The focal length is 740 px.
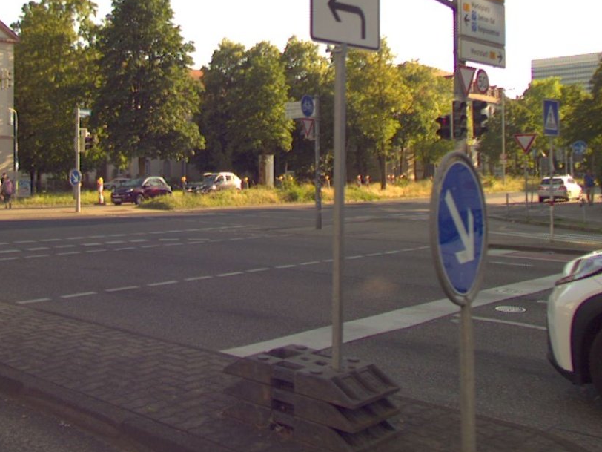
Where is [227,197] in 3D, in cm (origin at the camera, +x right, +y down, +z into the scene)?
(-354, -129, 3566)

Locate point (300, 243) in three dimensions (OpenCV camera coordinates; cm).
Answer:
(-5, 37, 1761)

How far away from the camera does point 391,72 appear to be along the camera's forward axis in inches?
2025

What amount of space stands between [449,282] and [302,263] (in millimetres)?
2843

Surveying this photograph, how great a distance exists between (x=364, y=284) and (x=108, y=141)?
5102 centimetres

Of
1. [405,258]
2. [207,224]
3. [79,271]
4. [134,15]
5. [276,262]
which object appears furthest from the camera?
[134,15]

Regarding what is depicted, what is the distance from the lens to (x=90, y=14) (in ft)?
193

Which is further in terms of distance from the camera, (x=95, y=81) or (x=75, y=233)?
(x=95, y=81)

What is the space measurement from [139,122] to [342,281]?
47153 mm

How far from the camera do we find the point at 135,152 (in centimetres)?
5511

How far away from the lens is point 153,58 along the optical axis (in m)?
57.5

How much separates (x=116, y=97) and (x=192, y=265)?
1791 inches

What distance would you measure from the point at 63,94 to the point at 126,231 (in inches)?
1645

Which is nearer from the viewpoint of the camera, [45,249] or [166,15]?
[45,249]

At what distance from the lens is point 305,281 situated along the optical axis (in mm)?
10666

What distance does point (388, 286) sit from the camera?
10.4 m

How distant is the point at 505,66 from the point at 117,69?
4320 centimetres

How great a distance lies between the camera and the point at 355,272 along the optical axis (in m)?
11.8

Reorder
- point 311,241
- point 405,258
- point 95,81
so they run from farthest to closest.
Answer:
1. point 95,81
2. point 311,241
3. point 405,258

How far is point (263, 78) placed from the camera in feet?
220

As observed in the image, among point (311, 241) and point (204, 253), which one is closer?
point (204, 253)

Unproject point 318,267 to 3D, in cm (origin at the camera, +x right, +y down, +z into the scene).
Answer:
(25, 65, 1243)

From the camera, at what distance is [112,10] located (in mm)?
57356
